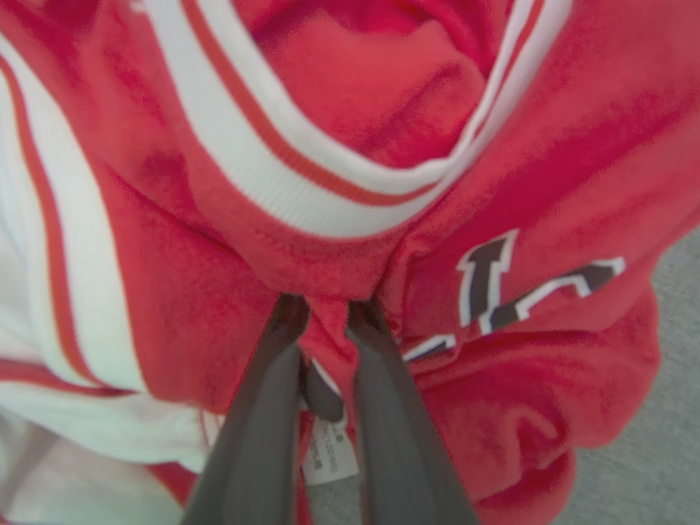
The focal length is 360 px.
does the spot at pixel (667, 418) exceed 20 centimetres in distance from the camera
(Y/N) N.
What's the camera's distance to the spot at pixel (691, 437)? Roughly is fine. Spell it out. Eleven centimetres.
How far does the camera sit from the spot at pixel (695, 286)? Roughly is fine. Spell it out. Eleven centimetres.
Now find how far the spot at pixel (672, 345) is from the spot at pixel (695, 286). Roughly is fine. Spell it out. Two centimetres.
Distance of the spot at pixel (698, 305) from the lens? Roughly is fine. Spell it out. Eleven centimetres.
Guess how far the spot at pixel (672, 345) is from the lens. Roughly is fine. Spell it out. Eleven centimetres.
